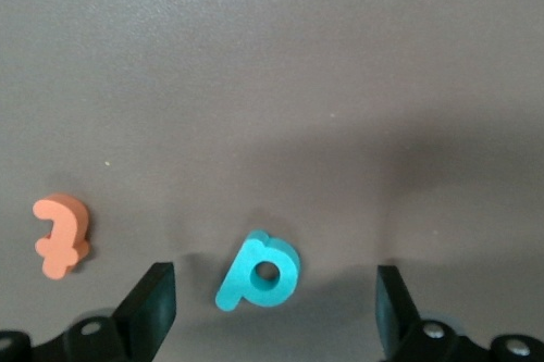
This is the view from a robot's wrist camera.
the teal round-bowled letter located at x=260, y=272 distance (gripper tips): 0.8 centimetres
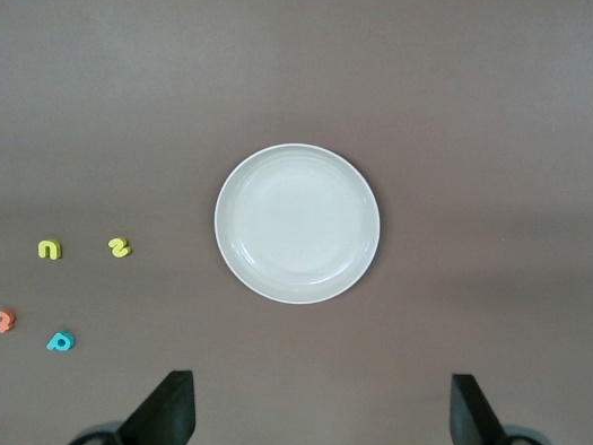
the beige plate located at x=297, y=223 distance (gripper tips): 38.9 centimetres
